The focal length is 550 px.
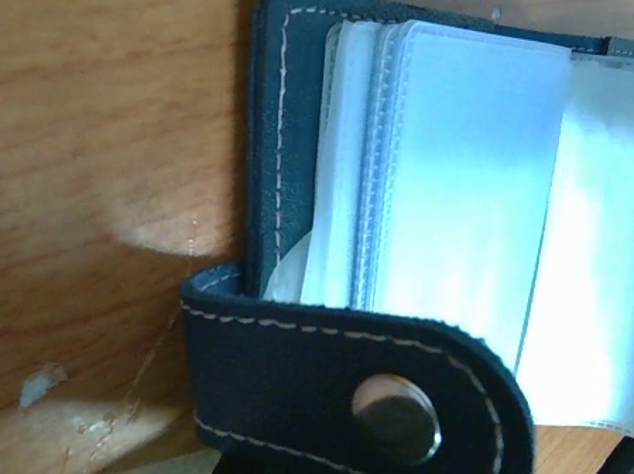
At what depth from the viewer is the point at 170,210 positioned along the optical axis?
0.076 metres

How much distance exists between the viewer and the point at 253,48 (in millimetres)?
76

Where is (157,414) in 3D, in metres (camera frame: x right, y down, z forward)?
(-0.025, 0.027, 0.083)

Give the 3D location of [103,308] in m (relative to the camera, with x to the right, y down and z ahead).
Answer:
(-0.029, 0.010, 0.073)

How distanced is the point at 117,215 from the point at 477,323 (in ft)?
0.253

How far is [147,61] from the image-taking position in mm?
69

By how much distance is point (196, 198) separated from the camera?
7.9 cm

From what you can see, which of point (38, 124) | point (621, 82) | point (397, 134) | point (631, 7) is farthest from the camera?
point (631, 7)

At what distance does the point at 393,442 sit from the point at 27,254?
0.047 metres

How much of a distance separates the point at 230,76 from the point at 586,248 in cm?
9.8

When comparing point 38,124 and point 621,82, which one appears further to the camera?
point 621,82

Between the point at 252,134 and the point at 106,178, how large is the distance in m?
0.021

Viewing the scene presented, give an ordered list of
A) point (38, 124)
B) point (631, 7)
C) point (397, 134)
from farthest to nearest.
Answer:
point (631, 7)
point (397, 134)
point (38, 124)

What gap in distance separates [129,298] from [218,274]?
0.044ft

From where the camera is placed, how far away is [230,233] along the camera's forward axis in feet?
0.278

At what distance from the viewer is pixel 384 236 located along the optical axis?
8.9cm

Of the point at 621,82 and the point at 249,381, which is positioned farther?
the point at 621,82

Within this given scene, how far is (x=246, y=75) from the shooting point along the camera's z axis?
8.0cm

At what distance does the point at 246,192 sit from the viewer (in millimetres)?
85

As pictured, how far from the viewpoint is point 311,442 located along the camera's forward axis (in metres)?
0.065

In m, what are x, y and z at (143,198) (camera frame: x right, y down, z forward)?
(-0.023, -0.005, 0.073)

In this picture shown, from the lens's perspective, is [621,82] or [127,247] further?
[621,82]
